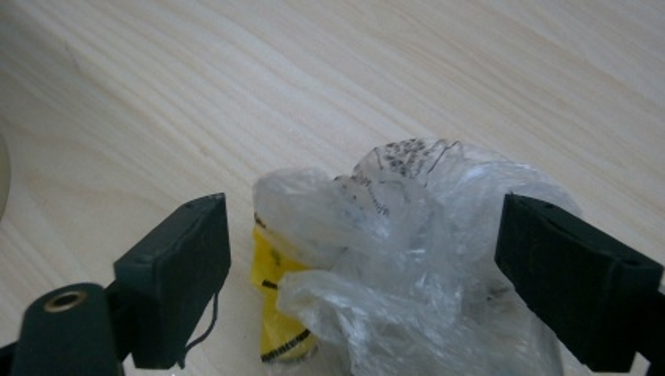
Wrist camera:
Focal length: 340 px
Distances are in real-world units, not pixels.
The spot at 85,274 and the spot at 101,55 sit about 4.4 inches from each other.
The Euclidean distance from the spot at 181,46 to the spot at 510,119 measures 7.1 inches.
The depth of the spot at 568,85 is 7.5 inches.
From where the picture was taken, the spot at 181,46 is about 7.1 inches away.
